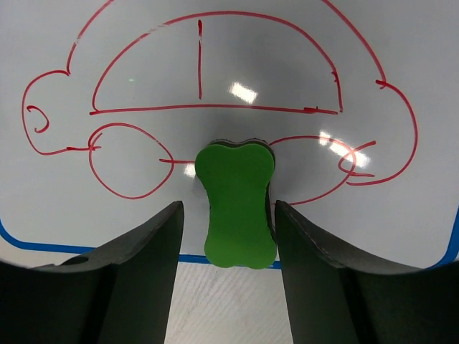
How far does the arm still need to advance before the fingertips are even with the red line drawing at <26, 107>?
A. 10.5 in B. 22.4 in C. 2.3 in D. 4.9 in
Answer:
C
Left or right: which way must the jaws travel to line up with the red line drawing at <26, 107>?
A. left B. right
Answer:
A
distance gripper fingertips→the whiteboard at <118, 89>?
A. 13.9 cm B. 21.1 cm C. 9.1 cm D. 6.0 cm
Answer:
C
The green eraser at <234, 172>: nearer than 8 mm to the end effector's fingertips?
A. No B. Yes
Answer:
A
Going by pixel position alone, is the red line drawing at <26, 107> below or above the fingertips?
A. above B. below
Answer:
A
